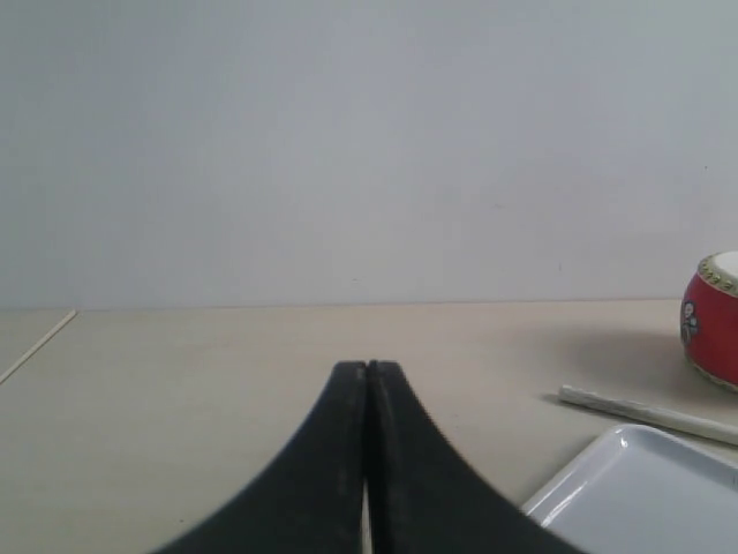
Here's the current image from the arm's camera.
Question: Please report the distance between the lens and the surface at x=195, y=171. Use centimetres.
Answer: Approximately 66cm.

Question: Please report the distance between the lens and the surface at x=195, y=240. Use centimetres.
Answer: Approximately 69cm.

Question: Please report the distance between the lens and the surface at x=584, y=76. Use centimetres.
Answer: Approximately 62cm.

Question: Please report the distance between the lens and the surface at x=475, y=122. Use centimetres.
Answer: Approximately 64cm.

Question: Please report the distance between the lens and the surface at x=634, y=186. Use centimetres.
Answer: Approximately 66cm.

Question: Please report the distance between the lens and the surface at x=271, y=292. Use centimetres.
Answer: Approximately 72cm.

